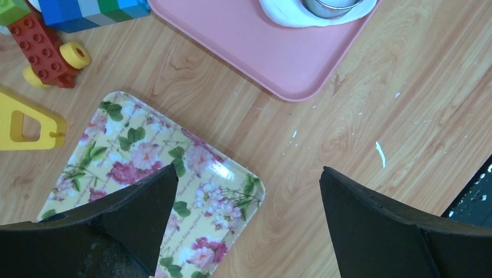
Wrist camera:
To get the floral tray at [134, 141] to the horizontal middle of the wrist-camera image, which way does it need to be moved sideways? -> right
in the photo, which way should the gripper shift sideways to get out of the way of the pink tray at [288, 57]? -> left
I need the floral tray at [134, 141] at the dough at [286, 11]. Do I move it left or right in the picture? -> right
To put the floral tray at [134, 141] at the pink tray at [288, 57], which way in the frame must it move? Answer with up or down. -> up
